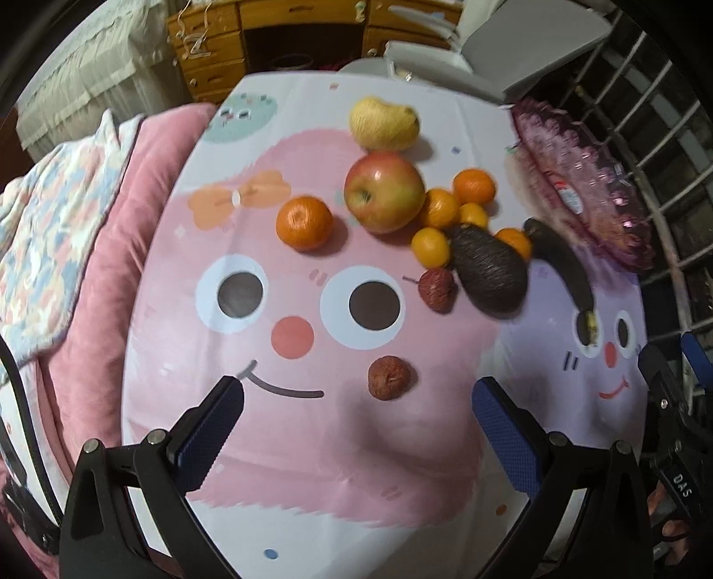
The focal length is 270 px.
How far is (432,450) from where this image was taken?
194mm

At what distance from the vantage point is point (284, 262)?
0.750 ft

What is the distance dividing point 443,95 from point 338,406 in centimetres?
45.2

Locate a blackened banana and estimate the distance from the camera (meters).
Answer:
(563, 263), 0.231 meters

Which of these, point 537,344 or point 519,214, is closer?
point 537,344

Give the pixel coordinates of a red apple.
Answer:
[384,192]

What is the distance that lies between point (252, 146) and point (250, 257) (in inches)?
5.81

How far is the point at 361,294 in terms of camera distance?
0.226 m

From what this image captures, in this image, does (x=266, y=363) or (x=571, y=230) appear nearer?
(x=266, y=363)

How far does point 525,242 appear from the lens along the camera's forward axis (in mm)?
215

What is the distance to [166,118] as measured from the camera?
1.480ft

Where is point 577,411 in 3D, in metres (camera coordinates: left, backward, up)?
(-0.243, -0.207, -0.120)

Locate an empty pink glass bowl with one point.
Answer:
(579, 187)

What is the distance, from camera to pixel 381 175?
0.628 feet

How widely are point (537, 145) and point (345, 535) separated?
0.518 meters

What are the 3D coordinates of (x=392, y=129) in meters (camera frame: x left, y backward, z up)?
(-0.036, -0.225, 0.167)

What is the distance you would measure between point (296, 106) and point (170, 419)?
386 mm

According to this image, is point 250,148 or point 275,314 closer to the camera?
point 275,314

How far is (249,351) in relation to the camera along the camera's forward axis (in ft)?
0.677

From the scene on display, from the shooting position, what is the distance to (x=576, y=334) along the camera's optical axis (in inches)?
9.08

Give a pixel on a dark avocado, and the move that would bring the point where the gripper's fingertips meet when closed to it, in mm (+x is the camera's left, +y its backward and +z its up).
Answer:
(489, 268), offset (-102, -60, 60)

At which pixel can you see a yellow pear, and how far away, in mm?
(384, 124), 222 mm
